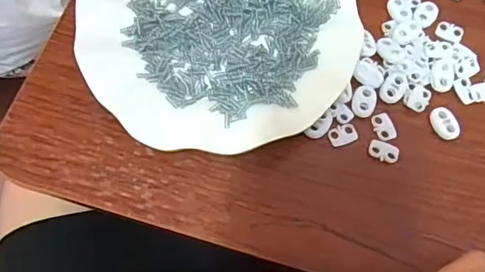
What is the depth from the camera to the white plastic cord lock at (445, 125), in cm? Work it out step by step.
Edges: (435, 108), (453, 140)
Physical size parallel to the image plane ≈ 2.4 cm
Apparent size = √((453 − 435)² + (140 − 108)²) = 37 px
Focal length ≈ 470 px
Distance = focal length × physical size / apparent size = 470 × 2.4 / 37 = 30.5 cm
